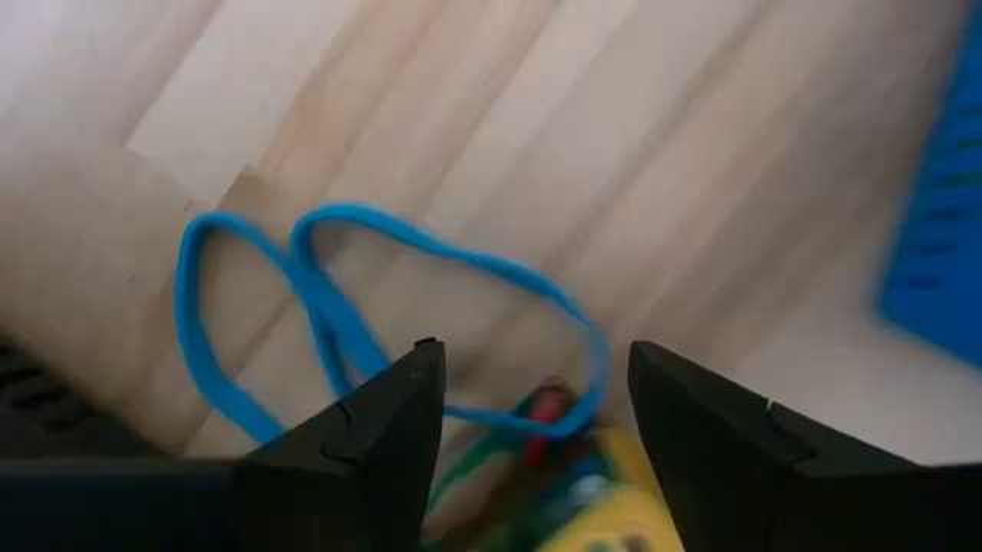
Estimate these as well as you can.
Q1. Distance between end-effector fingertips and the crayon box at pixel (591, 499)? I need it in mm. Tell me briefly.
A1. Roughly 28 millimeters.

